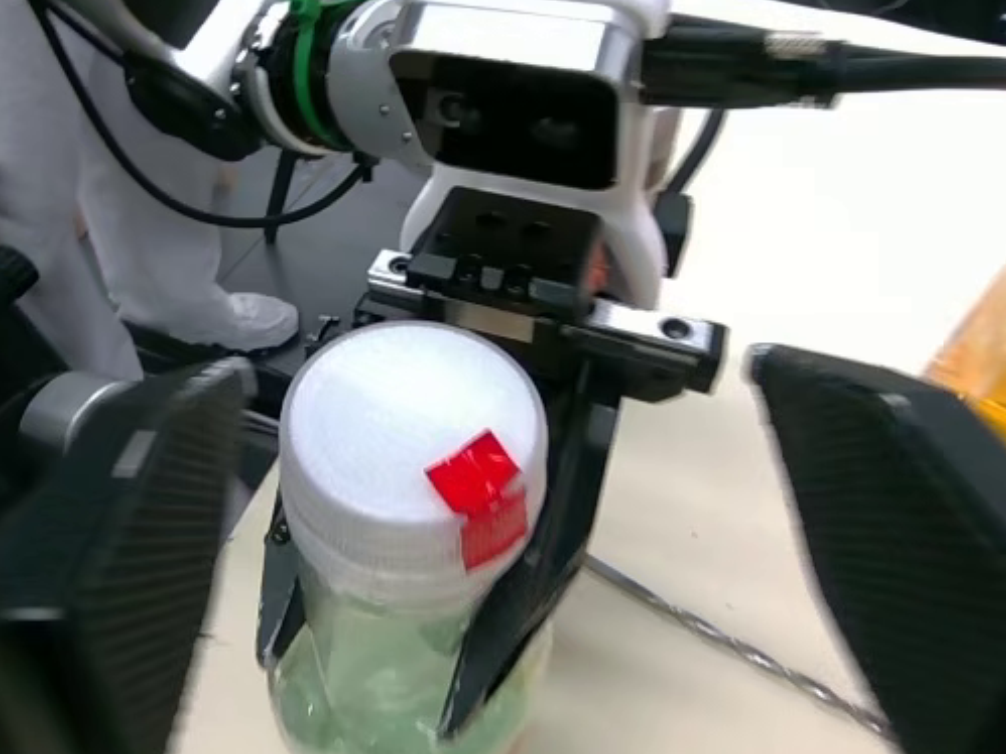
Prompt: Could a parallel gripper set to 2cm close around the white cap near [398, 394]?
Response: No

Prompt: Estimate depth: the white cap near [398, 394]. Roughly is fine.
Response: Around 4in

